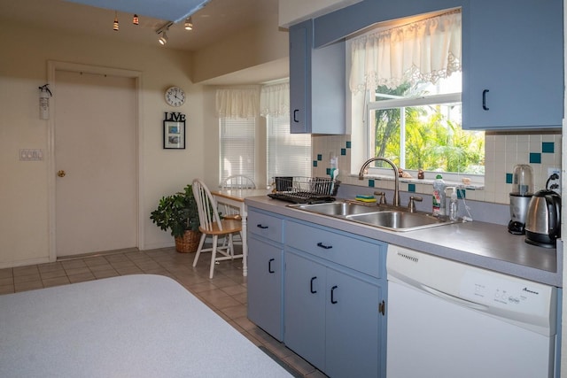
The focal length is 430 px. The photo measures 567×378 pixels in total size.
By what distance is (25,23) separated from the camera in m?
4.26

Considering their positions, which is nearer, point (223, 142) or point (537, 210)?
point (537, 210)

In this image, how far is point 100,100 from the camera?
16.2 feet

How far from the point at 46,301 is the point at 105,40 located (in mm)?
4285

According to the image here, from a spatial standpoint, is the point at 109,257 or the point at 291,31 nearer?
the point at 291,31

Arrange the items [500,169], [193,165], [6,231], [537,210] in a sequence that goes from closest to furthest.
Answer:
1. [537,210]
2. [500,169]
3. [6,231]
4. [193,165]

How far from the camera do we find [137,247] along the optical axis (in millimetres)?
5230

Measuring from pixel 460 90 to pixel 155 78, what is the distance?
3.74 metres

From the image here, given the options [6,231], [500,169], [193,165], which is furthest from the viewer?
[193,165]

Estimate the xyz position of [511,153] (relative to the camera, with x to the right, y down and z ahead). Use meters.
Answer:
(1.11, -0.17, 2.09)

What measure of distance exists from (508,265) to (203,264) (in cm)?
359

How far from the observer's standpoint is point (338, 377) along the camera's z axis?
2.17 meters

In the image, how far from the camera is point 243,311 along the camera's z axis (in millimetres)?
3260

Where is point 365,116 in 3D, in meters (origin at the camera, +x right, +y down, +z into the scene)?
(0.60, -0.53, 3.13)

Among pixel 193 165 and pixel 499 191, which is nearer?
pixel 499 191

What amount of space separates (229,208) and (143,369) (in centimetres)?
436

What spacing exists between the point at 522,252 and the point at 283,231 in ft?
4.41

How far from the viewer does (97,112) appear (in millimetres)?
4918

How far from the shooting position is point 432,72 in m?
2.45

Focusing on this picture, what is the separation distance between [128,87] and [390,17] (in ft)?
12.0

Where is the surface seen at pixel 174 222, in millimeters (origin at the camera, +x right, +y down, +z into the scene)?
(-1227, 381, 4871)

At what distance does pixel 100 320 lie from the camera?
1098 millimetres

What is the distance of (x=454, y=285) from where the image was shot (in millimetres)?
1564
